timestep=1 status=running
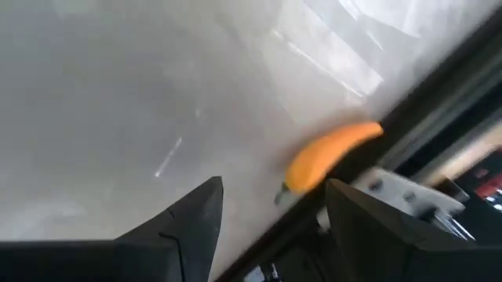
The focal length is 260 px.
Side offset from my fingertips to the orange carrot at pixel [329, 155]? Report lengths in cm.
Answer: Approximately 2.8 centimetres to the right.
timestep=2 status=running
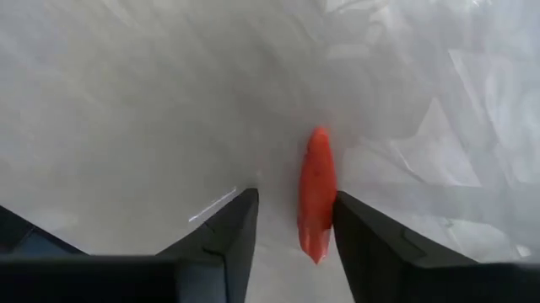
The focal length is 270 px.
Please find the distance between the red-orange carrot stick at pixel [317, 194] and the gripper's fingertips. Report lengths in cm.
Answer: 1.5 centimetres from the fingertips.
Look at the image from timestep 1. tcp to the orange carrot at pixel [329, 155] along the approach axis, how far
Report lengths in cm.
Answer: Roughly 2.3 centimetres.
